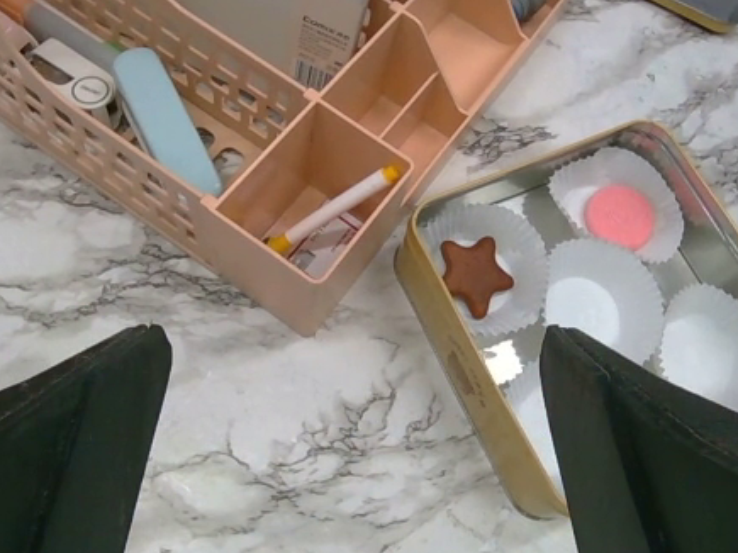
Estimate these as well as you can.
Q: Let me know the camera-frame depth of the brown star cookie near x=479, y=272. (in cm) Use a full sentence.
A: From the lens, the brown star cookie near x=479, y=272 is about 39.6 cm away.
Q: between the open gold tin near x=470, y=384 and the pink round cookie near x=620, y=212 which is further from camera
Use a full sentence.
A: Of the open gold tin near x=470, y=384 and the pink round cookie near x=620, y=212, the one sitting further away is the pink round cookie.
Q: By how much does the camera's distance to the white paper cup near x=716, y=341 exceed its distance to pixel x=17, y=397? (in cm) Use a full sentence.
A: Along the depth axis, the white paper cup near x=716, y=341 lies beyond pixel x=17, y=397 by 30.0 cm.
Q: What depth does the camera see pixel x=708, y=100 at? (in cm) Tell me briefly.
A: In camera coordinates, pixel x=708, y=100 has a depth of 49.2 cm.
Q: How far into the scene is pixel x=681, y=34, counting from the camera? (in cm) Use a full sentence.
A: From where the picture was taken, pixel x=681, y=34 is about 51.4 cm away.
